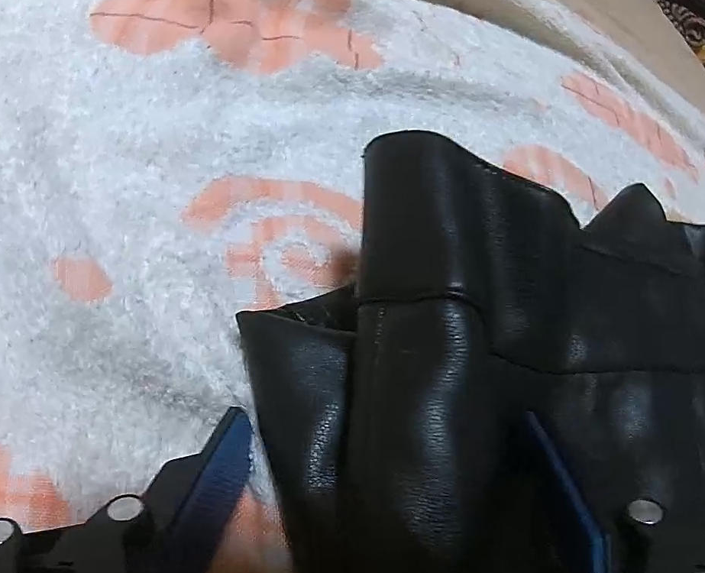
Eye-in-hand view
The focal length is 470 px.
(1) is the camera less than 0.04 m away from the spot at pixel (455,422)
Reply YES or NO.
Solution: NO.
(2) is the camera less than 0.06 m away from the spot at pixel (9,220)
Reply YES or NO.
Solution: NO.
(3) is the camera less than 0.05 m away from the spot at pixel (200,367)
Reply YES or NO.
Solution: NO.
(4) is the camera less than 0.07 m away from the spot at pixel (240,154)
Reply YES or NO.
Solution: NO.
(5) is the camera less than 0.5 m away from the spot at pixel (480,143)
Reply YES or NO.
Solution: YES.
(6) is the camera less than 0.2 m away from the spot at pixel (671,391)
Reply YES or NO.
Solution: YES.
